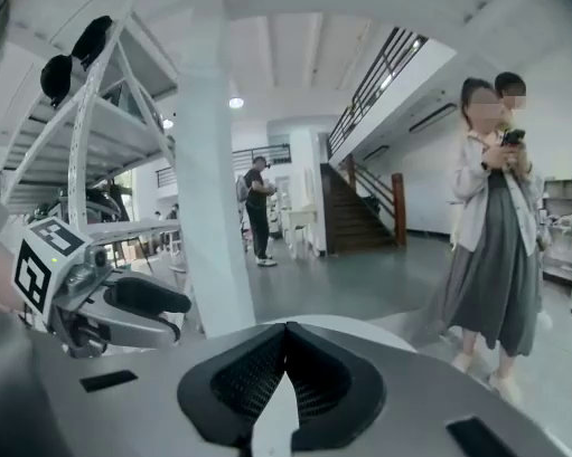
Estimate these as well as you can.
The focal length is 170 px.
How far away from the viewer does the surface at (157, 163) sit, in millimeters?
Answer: Around 4904 mm.
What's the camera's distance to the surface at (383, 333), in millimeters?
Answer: Its depth is about 348 mm.
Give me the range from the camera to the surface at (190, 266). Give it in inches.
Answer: About 27.6 in from the camera.
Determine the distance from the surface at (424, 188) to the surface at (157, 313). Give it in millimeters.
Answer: About 4491 mm apart.
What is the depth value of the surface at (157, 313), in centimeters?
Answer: Close to 17.3 cm.
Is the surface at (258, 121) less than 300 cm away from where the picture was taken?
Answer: no
